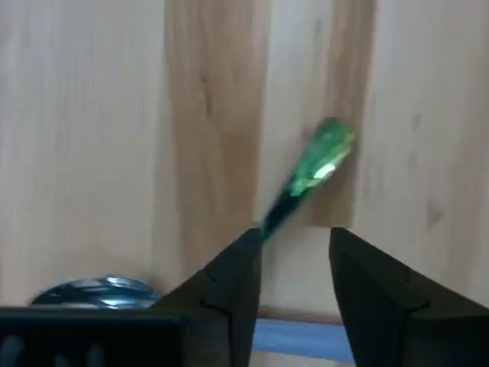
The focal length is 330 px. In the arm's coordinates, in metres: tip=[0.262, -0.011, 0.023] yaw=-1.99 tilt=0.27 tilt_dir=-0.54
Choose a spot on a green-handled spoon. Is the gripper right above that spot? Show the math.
Green-handled spoon: pixel (309, 181)
Going straight down, the gripper lands at: (291, 224)
Gap right in the picture ≈ 0.007 m
Gap up in the picture ≈ 0.018 m
Picture right, in the arm's axes = (cos(yaw), sin(yaw)) = (cos(-1.99), sin(-1.99)) = (-0.407, -0.913)
Picture up, in the arm's axes = (-sin(yaw), cos(yaw)) = (0.913, -0.407)
Move = gap right × picture right + gap up × picture up = 0.007 × (-0.407, -0.913) + 0.018 × (0.913, -0.407) = (0.014, -0.014) m
Target = tip + move = (0.262, -0.011) + (0.014, -0.014) = (0.276, -0.025) m
Length of the move = √(0.014² + (-0.014)²) = 0.01980 m
Lined up (within 0.02 m)? 0.01980 < 0.02, so yes
